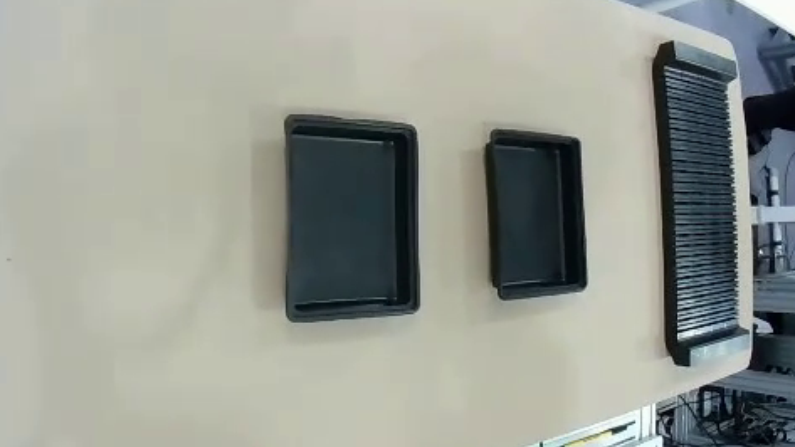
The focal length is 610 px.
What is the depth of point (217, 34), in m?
0.512
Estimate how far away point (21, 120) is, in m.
0.423
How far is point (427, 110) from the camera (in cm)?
63.5
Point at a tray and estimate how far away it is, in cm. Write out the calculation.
Position in the image: (353, 170)
Edges: (352, 120), (352, 316)
Size in the image = 316 - 120 = 196 px
Physical size: about 18.8 cm
Depth = focal length * physical size / size in the image = 610 * 18.8 / 196 = 58.5 cm
